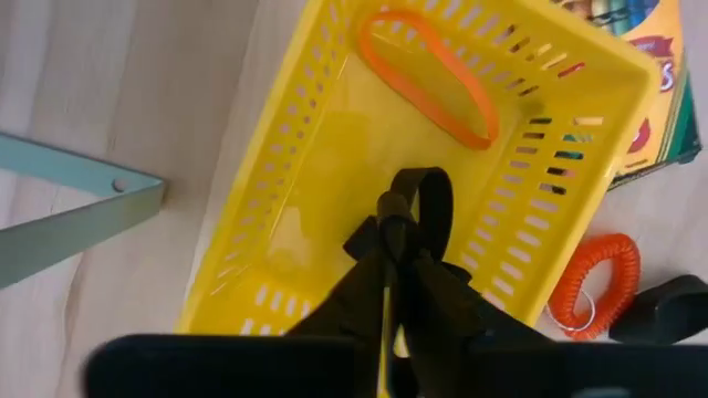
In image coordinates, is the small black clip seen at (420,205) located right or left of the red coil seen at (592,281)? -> Left.
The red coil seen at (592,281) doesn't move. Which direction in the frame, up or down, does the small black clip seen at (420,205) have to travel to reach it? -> Down.
